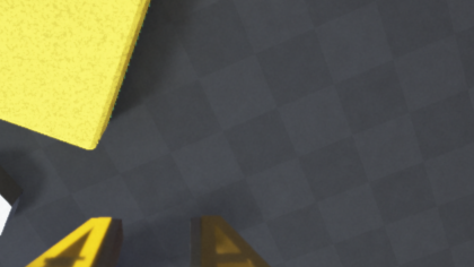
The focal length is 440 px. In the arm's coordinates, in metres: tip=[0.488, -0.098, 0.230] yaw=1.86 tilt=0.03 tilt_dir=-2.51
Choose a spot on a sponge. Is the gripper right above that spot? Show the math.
Sponge: pixel (58, 11)
Where the gripper would land: (182, 73)
Error right in the image ≈ -0.046 m
Error up in the image ≈ 0.034 m
Image right, in the arm's axes = (cos(yaw), sin(yaw)) = (cos(1.86), sin(1.86)) = (-0.285, 0.958)
Image up, in the arm's axes = (-sin(yaw), cos(yaw)) = (-0.958, -0.285)
Move = error right × image right + error up × image up = -0.046 × (-0.285, 0.958) + 0.034 × (-0.958, -0.285) = (-0.019, -0.054) m
New position = tip + move = (0.488, -0.098) + (-0.019, -0.054) = (0.469, -0.152) m
Length of the move = √((-0.019)² + (-0.054)²) = 0.057 m
Lined up (within 0.02 m)? 0.057 ≥ 0.02, so no
